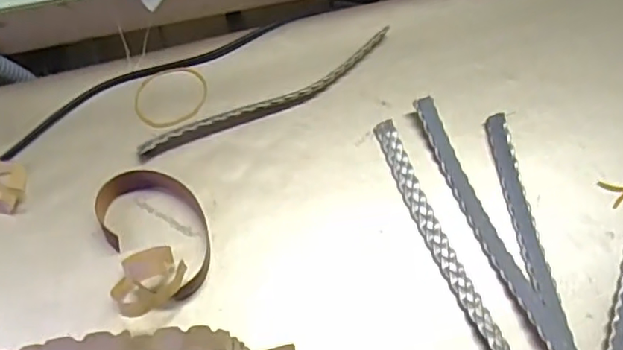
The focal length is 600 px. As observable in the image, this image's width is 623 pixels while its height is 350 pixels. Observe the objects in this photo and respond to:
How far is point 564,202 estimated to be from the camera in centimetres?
36.5

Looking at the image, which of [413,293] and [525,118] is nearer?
[413,293]

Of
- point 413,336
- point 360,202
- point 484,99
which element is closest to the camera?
point 413,336

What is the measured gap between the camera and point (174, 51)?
40.4 cm

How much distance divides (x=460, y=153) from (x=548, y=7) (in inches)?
6.14

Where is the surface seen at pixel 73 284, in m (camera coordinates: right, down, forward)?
(-0.130, 0.060, 0.326)

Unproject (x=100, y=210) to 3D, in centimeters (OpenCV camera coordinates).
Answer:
(-11.8, 2.0, 33.1)

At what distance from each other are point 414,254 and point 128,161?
0.181m

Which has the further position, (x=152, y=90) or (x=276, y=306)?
(x=152, y=90)

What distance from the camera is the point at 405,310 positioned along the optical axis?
332 millimetres

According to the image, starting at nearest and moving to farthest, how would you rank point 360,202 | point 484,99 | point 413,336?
point 413,336 < point 360,202 < point 484,99

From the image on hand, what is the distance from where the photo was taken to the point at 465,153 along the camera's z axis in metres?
0.377

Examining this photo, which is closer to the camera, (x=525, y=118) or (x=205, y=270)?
(x=205, y=270)

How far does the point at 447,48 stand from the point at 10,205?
29.6 centimetres

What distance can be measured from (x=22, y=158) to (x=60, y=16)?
9.6 centimetres

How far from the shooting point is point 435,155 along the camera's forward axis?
1.229 feet

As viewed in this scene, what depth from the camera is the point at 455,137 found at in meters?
0.383

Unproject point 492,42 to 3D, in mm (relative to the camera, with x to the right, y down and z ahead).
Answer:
(129, -94, 424)

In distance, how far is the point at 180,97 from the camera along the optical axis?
38.5cm

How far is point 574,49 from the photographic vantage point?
1.399 ft

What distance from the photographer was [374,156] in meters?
0.375

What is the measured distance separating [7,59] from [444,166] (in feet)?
0.958

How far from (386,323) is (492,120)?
0.151 meters
